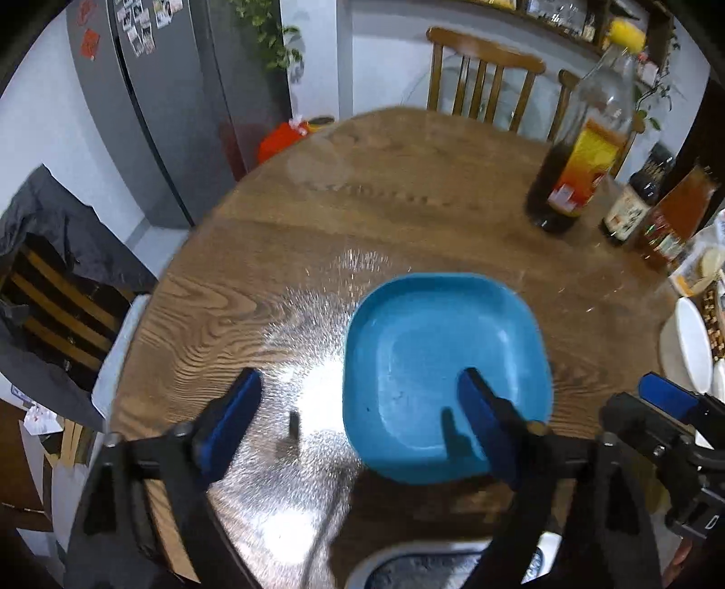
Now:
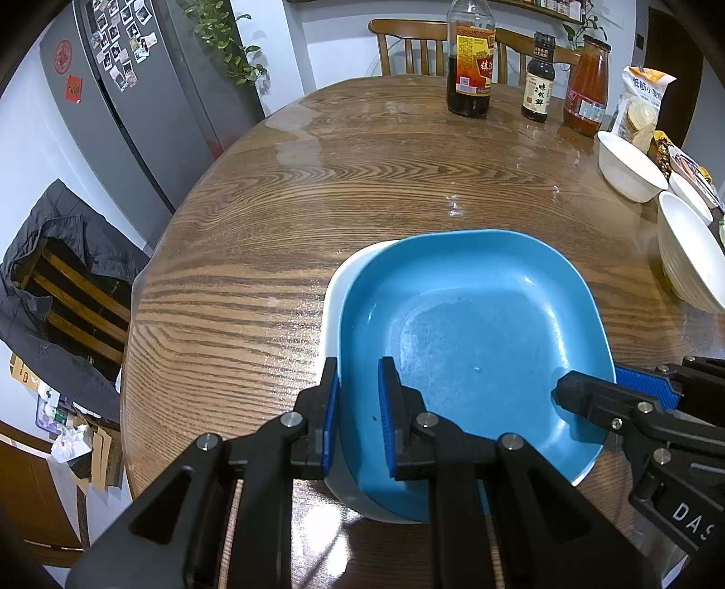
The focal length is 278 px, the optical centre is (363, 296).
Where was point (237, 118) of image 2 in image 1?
[259, 103]
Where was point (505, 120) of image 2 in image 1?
[583, 243]
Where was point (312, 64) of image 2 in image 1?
[353, 61]
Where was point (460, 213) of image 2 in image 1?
hidden
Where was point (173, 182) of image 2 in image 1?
[178, 163]
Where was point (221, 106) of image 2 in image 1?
[243, 89]
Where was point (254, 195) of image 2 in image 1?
[247, 340]
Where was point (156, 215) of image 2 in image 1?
[156, 192]
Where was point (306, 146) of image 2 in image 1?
[330, 247]
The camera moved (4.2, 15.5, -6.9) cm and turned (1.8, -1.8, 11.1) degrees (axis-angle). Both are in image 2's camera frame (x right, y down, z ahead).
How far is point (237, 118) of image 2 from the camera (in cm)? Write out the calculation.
Same point in image 1: (259, 103)
Lens distortion: too large to triangulate
Depth ≈ 98.5 cm
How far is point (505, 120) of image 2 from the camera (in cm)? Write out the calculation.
Same point in image 1: (583, 243)
Lens distortion: too large to triangulate
Depth ≈ 31.0 cm
